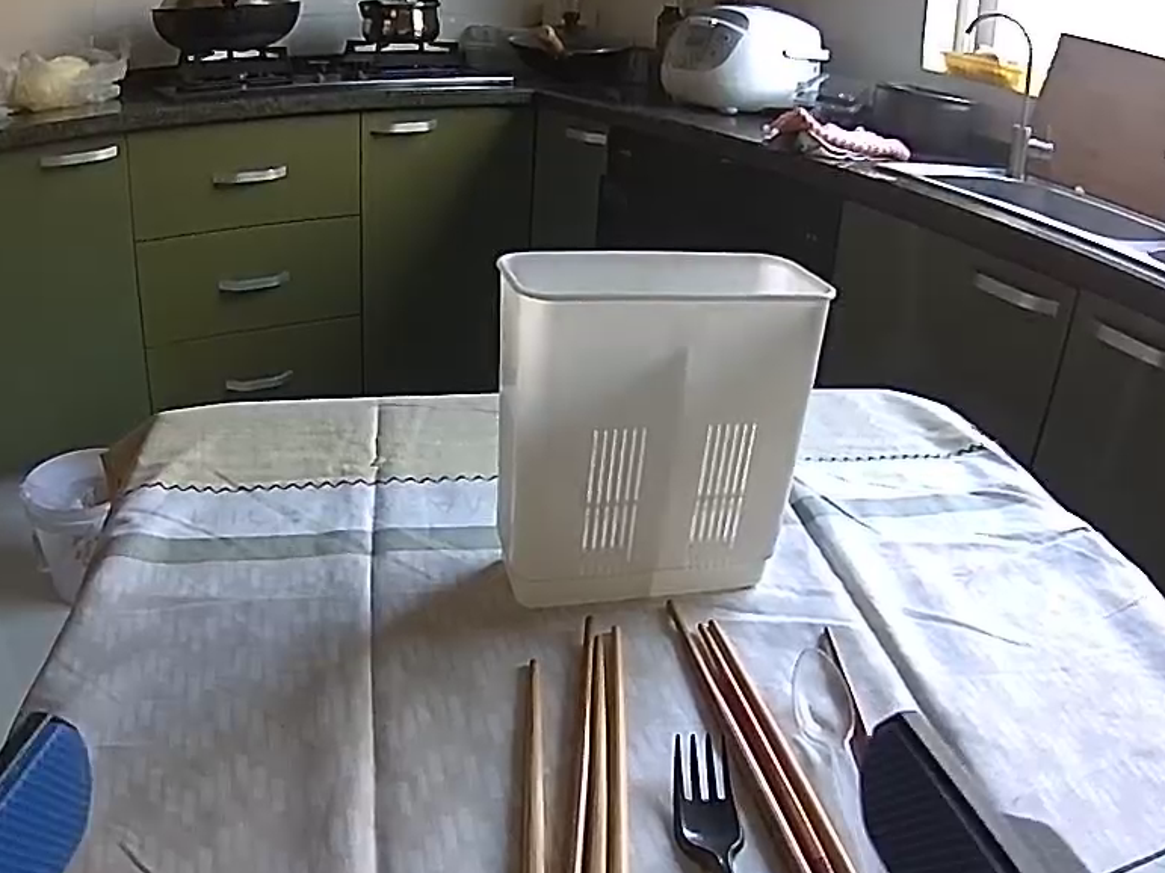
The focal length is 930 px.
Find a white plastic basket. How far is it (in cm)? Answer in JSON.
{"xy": [652, 379], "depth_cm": 38.2}
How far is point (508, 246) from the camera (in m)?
2.026
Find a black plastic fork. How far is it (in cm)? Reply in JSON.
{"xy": [703, 774], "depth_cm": 34.3}
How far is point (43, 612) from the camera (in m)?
1.503
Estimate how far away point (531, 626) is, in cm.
42.7
